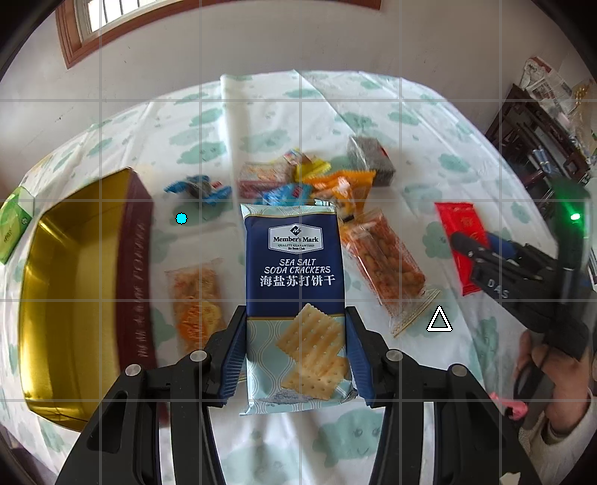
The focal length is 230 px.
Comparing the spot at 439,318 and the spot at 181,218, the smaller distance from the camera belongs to the spot at 439,318.
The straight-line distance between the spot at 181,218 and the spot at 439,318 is 26.2 centimeters.
